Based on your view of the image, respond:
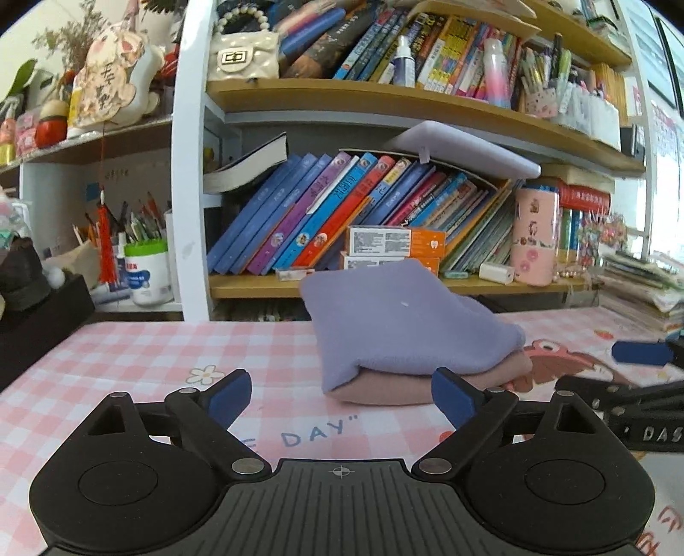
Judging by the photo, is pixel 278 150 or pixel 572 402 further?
pixel 278 150

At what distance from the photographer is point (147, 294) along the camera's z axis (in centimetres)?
44.5

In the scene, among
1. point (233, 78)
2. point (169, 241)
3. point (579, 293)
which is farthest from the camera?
point (579, 293)

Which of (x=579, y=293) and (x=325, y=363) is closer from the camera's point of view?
(x=325, y=363)

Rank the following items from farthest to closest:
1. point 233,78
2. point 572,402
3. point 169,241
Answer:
point 169,241 > point 233,78 > point 572,402

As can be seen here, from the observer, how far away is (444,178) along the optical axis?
0.483 meters

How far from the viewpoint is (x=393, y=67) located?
1.364ft

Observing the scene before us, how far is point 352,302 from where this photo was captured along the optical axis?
1.085 feet

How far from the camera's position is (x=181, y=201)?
14.28 inches

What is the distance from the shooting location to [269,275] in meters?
0.494

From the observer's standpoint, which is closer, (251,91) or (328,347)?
(328,347)

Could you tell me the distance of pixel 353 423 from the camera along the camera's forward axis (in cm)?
23.0

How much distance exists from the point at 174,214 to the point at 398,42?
17.09 inches

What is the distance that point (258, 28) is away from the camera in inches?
13.36

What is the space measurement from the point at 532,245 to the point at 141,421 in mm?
554

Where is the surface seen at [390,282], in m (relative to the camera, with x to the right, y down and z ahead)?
(0.055, -0.015, 0.365)

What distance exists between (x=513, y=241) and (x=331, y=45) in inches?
17.67

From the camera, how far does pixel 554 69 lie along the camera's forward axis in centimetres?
36.6

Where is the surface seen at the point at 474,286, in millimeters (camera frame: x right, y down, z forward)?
(208, -13, 473)

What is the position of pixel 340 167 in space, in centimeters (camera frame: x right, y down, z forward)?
(-0.3, -19.6, 46.5)

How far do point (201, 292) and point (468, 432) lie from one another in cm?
39.8

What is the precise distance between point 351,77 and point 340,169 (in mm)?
160

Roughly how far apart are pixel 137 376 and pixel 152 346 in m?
0.071
